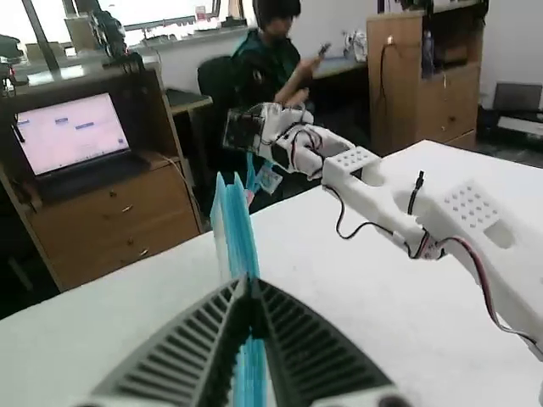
Calculate the distance from the spot at pixel x=102, y=191 to the spot at pixel x=493, y=119. [meters] A rough figure will do.
Approx. 2.1 meters

Work out whether the spot at pixel x=539, y=125 or the spot at pixel x=439, y=318 is the more distant one.
The spot at pixel x=539, y=125

What's the distance from my viewpoint to the spot at pixel x=22, y=391, in meters? A rough figure will do.
Approx. 0.4 meters

Can you tell me whether the lit laptop at pixel x=72, y=136 or the spot at pixel x=493, y=119 is closer to the camera?
The lit laptop at pixel x=72, y=136

Which is farther from the spot the photo was taken from, the spot at pixel x=102, y=191 or the spot at pixel x=179, y=125?
The spot at pixel x=179, y=125

How long would a straight line from the spot at pixel x=439, y=318 to the lit laptop at pixel x=72, y=136 be, in meters? A rough figure will do.
Approx. 1.3 meters

Give me the range from the camera to the spot at pixel x=529, y=119. [meters] A rough figure will do.
Approx. 2.1 meters

Estimate the real-world distance between the spot at pixel x=539, y=125 and the spot at pixel x=22, y=391. [meters] A rough figure will do.
Approx. 2.5 meters

